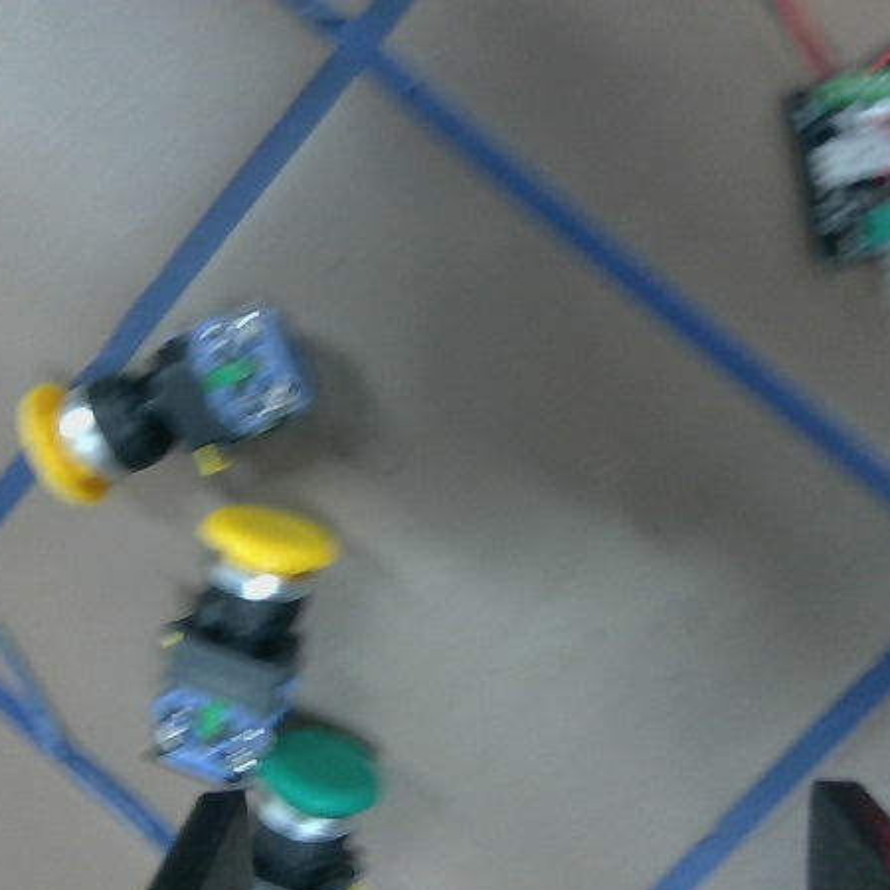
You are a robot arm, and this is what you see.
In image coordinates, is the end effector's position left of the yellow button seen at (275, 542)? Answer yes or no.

No

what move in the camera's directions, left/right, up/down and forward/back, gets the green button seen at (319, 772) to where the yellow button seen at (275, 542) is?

Left 1.2 centimeters / up 7.1 centimeters / back 0.7 centimeters

